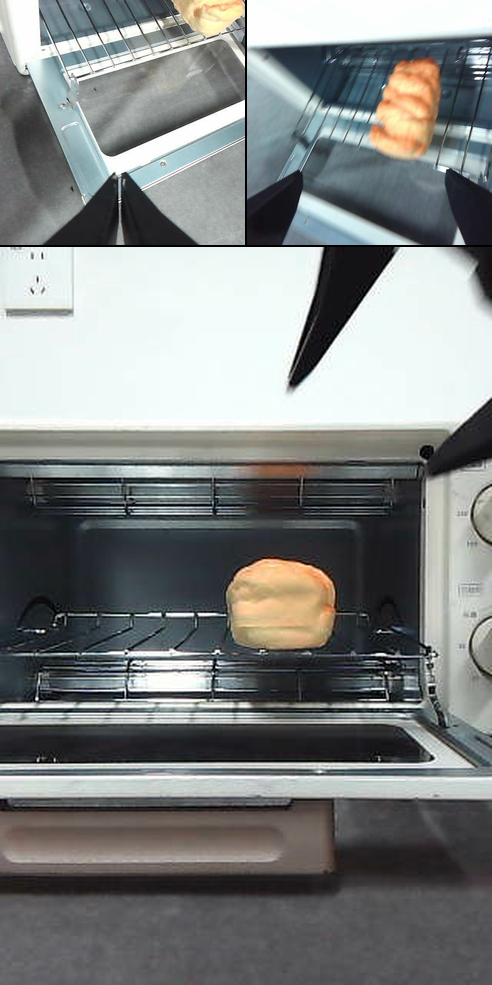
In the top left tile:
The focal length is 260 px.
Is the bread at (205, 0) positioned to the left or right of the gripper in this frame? right
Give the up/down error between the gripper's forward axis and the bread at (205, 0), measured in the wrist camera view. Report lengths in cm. up by 8.8
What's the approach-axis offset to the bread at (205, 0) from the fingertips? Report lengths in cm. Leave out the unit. 18.9
